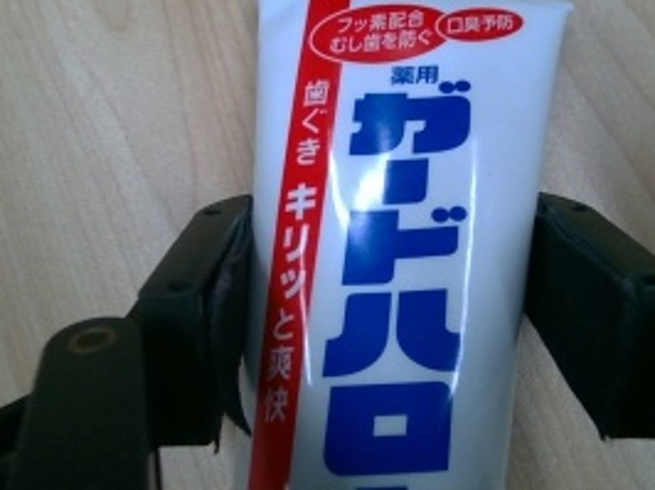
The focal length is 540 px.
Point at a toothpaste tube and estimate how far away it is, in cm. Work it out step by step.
Position in the image: (407, 70)
Endpoints: (255, 233), (528, 245)
Span in pixels = √((528 − 255)² + (245 − 233)²) = 273 px
True span ≈ 4.2 cm
Distance from the camera = focal length × true span / span in pixels = 540 × 4.2 / 273 = 8.3 cm
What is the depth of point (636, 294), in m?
0.07
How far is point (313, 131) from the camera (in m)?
0.08
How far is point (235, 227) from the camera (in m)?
0.08
